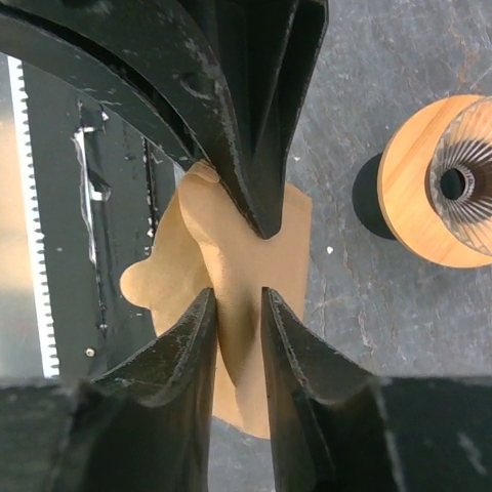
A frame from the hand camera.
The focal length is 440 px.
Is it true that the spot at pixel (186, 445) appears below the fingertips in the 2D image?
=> yes
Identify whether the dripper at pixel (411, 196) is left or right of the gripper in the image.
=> right
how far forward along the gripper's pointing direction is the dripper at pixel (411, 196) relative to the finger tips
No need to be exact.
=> 140 millimetres
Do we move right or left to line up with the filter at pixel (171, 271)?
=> left
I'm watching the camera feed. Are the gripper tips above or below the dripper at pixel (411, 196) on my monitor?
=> below
